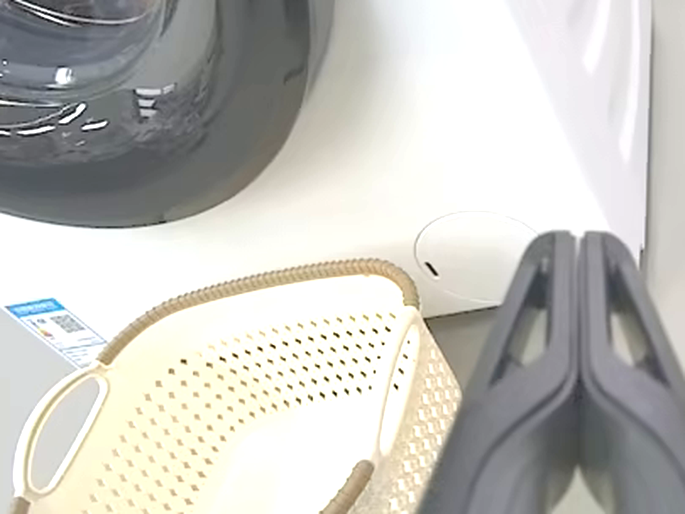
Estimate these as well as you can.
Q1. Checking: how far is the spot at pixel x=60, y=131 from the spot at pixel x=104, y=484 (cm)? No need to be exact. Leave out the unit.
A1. 26

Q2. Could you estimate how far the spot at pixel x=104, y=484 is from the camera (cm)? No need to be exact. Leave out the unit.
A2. 69

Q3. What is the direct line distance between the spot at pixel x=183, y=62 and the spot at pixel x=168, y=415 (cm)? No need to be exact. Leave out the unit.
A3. 32

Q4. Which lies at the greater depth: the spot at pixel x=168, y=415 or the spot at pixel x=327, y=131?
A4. spot at pixel x=168, y=415

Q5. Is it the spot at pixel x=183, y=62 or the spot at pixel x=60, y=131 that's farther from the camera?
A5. spot at pixel x=60, y=131

